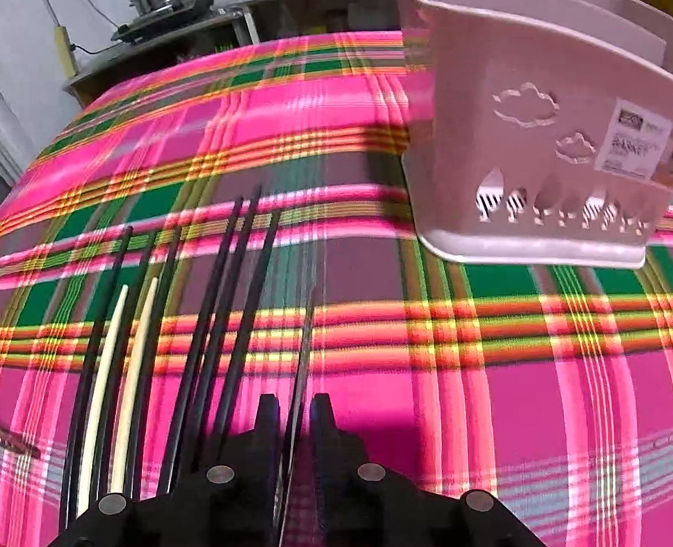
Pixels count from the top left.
**Judging from the image, how far is the spot at x=15, y=223 from the spot at x=459, y=479? (in cm) Use a full sentence.**
The vector from the spot at x=15, y=223 to the spot at x=459, y=479 has a length of 41.7 centimeters.

**what's the gap in depth from the spot at x=459, y=479 to the spot at x=547, y=356
(in cm) Use a full sentence.**
Measured from the camera, the spot at x=547, y=356 sits behind the spot at x=459, y=479 by 2.3 centimeters.

**Estimate depth: the spot at x=507, y=73. (in cm) Use a full sentence.**
From where the picture was taken, the spot at x=507, y=73 is about 8.9 centimeters away.

**The spot at x=507, y=73 to the spot at x=471, y=191, how far? (in cm) Use a full sentence.**
The actual distance between the spot at x=507, y=73 and the spot at x=471, y=191 is close to 5.3 centimeters.

**From the camera's point of view, how much farther is the spot at x=15, y=223 than the spot at x=471, y=191? (in cm) Use a full sentence.**
The spot at x=15, y=223 sits deeper in the scene than the spot at x=471, y=191, by 11.3 centimeters.

**Say how far the spot at x=547, y=356 is from the spot at x=160, y=331. (in cm) Use a full sentence.**
The Euclidean distance from the spot at x=547, y=356 to the spot at x=160, y=331 measures 17.4 centimeters.

**So is the spot at x=183, y=516 further from the camera than 2 centimeters, would you say? (Y/N)**
Y

**In this picture, how far from the camera is the spot at x=160, y=331? (in cm) Use a full sentence.**
From the viewpoint of this photo, the spot at x=160, y=331 is 15.0 centimeters away.

